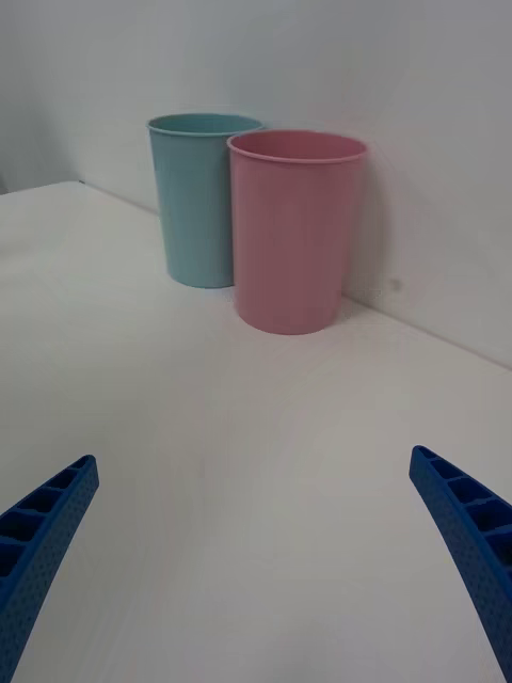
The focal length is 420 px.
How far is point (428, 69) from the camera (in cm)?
43.5
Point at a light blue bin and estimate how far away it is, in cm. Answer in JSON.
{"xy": [191, 162], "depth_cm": 53.8}
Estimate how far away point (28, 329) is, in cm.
55.7
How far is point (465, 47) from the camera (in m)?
0.405
